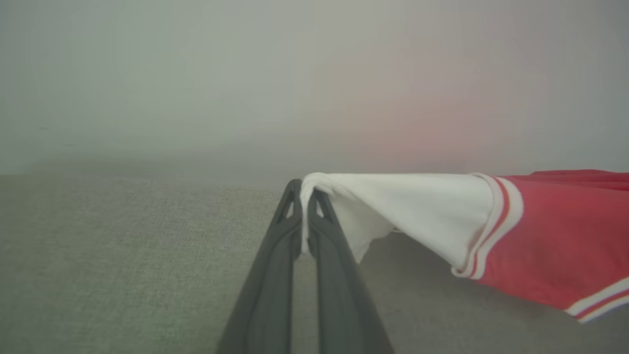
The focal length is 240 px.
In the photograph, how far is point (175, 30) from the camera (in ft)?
0.818

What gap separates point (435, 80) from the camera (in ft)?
0.910

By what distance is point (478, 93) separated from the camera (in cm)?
28.6

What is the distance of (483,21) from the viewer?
0.771ft

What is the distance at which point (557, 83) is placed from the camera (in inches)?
10.76

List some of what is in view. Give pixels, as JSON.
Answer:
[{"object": "jersey", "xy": [545, 246]}]

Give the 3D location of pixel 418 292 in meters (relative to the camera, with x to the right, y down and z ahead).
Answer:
(0.082, 0.096, 0.183)

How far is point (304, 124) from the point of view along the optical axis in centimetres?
32.2

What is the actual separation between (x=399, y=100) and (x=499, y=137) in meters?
0.165

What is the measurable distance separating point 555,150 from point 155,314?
515 mm

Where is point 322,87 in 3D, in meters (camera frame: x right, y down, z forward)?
(0.012, -0.098, 0.287)

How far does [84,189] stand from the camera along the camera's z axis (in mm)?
208

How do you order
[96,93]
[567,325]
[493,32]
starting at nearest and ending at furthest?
[567,325]
[493,32]
[96,93]

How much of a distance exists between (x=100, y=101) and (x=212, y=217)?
0.837 feet

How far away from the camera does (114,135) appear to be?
13.49 inches

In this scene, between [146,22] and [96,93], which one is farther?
[96,93]

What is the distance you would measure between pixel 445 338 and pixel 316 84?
0.266 meters

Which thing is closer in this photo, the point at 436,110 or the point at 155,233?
the point at 155,233
